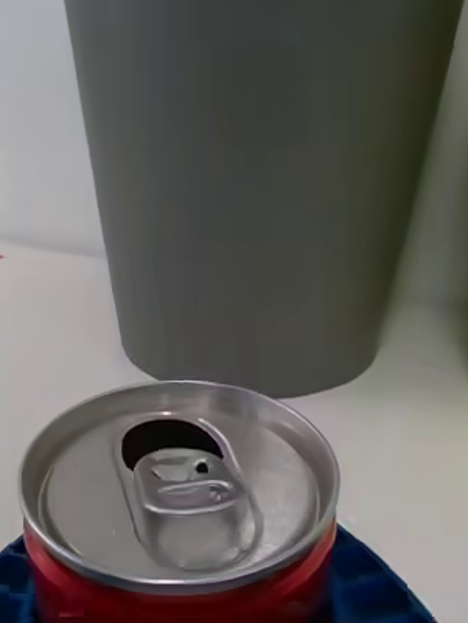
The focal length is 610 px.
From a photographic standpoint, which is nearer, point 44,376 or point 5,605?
point 5,605

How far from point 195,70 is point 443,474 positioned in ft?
0.638

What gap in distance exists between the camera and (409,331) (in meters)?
0.394

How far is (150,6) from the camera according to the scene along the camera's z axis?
0.776 feet

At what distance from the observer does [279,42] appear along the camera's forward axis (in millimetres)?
235

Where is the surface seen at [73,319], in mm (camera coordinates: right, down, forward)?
(-107, 5, 401)

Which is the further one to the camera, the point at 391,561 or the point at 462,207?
the point at 462,207

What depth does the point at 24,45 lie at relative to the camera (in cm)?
46.8

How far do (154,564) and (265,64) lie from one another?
0.201 meters

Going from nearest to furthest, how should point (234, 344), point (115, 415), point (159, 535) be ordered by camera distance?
point (159, 535)
point (115, 415)
point (234, 344)

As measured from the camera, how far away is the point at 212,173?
26.2 centimetres

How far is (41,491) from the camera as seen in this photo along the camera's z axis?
0.326ft

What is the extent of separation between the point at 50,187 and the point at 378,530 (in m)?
0.396

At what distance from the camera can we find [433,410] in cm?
31.0

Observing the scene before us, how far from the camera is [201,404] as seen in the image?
0.399 ft

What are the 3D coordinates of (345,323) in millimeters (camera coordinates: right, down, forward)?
(55, 7, 308)
